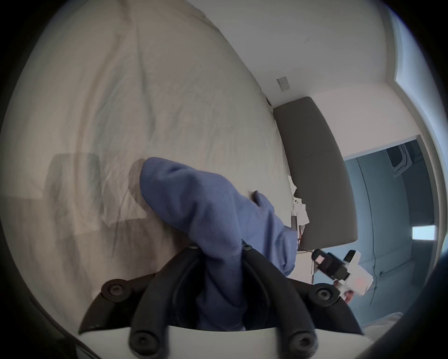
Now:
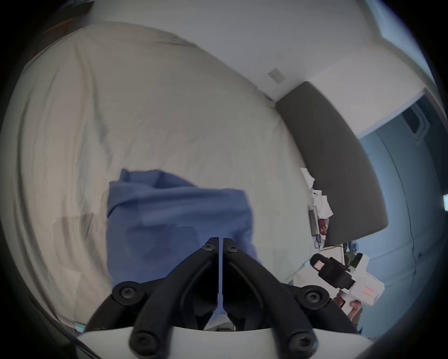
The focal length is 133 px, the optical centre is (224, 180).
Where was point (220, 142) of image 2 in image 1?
[246, 137]
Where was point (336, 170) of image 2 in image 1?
[317, 184]
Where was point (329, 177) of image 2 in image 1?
[310, 188]
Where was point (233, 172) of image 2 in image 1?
[255, 171]
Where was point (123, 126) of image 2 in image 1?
[161, 83]
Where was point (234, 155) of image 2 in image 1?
[255, 153]
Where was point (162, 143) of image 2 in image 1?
[204, 122]
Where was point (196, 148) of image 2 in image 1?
[231, 137]
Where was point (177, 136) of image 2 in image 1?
[216, 118]
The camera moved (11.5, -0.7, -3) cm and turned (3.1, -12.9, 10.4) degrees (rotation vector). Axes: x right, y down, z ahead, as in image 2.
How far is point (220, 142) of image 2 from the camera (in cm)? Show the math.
Same point in image 1: (246, 137)
Lens distortion: small
Corrected for the turn = (246, 137) rotated by (-3.1, 12.9, -10.4) degrees = (270, 136)
Parallax in x = 270 - 220 = 50 px
Pixels from centre = 270 - 224 = 46 px
Depth = (focal length * move right - pixels from centre * move ahead) / parallax = (133 * 11.5 - 46 * (-3)) / 50 = (1529.5 - (-138)) / 50 = 1667.5 / 50 = 33.4 cm
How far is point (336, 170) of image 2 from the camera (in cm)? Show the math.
Same point in image 1: (317, 184)
Lens distortion: too large to triangulate
Depth by eye ~ 73.3 cm
